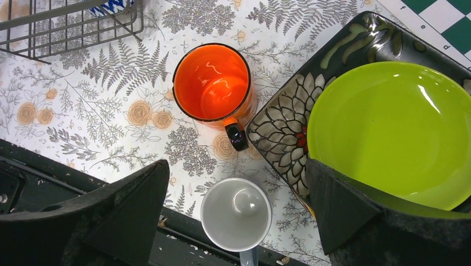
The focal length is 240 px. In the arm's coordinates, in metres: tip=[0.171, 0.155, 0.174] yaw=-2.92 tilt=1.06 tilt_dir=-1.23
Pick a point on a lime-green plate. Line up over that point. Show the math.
Lime-green plate: at (389, 127)
Where the gripper would land: (264, 171)
Offset right in the image ≈ 0.130 m
Offset up in the image ≈ 0.040 m
Image right, in the arm's axes = (cos(yaw), sin(yaw)) = (cos(-2.92), sin(-2.92)) = (-0.976, -0.220)
Image up, in the arm's axes = (-sin(yaw), cos(yaw)) = (0.220, -0.976)
Move = offset right × image right + offset up × image up = 0.130 × (-0.976, -0.220) + 0.040 × (0.220, -0.976) = (-0.118, -0.068) m
New position = tip + move = (0.171, 0.155) + (-0.118, -0.068) = (0.053, 0.087) m
Length of the move = √((-0.118)² + (-0.068)²) = 0.136 m
Lined up before the move (within 0.02 m)? 0.136 ≥ 0.02, so no
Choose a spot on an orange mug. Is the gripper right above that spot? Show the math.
Orange mug: at (212, 83)
Where the gripper would land: (264, 171)
Offset right in the image ≈ -0.069 m
Offset up in the image ≈ 0.123 m
Image right, in the arm's axes = (cos(yaw), sin(yaw)) = (cos(-2.92), sin(-2.92)) = (-0.976, -0.220)
Image up, in the arm's axes = (-sin(yaw), cos(yaw)) = (0.220, -0.976)
Move = offset right × image right + offset up × image up = -0.069 × (-0.976, -0.220) + 0.123 × (0.220, -0.976) = (0.094, -0.105) m
New position = tip + move = (0.171, 0.155) + (0.094, -0.105) = (0.265, 0.050) m
Length of the move = √(0.094² + (-0.105)²) = 0.141 m
Lined up (within 0.02 m)? 0.141 ≥ 0.02, so no
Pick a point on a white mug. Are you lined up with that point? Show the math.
White mug: at (236, 213)
Where the gripper would land: (264, 171)
Offset right in the image ≈ -0.029 m
Offset up in the image ≈ -0.049 m
Image right, in the arm's axes = (cos(yaw), sin(yaw)) = (cos(-2.92), sin(-2.92)) = (-0.976, -0.220)
Image up, in the arm's axes = (-sin(yaw), cos(yaw)) = (0.220, -0.976)
Move = offset right × image right + offset up × image up = -0.029 × (-0.976, -0.220) + (-0.049) × (0.220, -0.976) = (0.018, 0.054) m
New position = tip + move = (0.171, 0.155) + (0.018, 0.054) = (0.189, 0.209) m
Length of the move = √(0.018² + 0.054²) = 0.057 m
Lined up (within 0.02 m)? 0.057 ≥ 0.02, so no
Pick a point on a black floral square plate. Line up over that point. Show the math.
Black floral square plate: at (283, 130)
Where the gripper would land: (264, 171)
Offset right in the image ≈ 0.028 m
Offset up in the image ≈ 0.043 m
Image right, in the arm's axes = (cos(yaw), sin(yaw)) = (cos(-2.92), sin(-2.92)) = (-0.976, -0.220)
Image up, in the arm's axes = (-sin(yaw), cos(yaw)) = (0.220, -0.976)
Move = offset right × image right + offset up × image up = 0.028 × (-0.976, -0.220) + 0.043 × (0.220, -0.976) = (-0.018, -0.048) m
New position = tip + move = (0.171, 0.155) + (-0.018, -0.048) = (0.153, 0.107) m
Length of the move = √((-0.018)² + (-0.048)²) = 0.051 m
Lined up before the move (within 0.02 m)? 0.051 ≥ 0.02, so no
